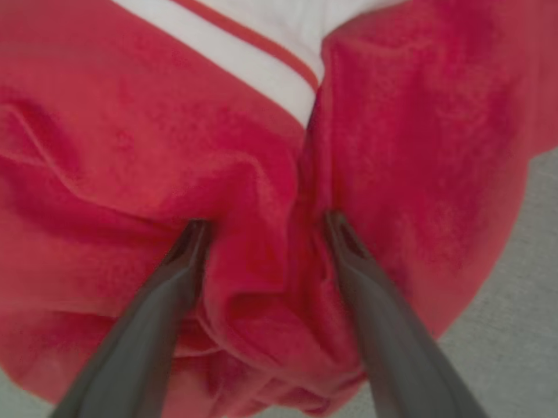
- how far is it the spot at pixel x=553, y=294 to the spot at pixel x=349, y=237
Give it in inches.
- About 4 inches apart.
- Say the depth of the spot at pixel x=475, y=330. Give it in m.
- Roughly 0.12 metres.
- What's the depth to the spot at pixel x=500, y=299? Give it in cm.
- That's 12 centimetres.
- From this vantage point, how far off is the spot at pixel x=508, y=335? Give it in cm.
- About 12 centimetres from the camera.
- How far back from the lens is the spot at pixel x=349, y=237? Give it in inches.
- It's roughly 4 inches from the lens.
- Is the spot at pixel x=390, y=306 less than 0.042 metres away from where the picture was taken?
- No
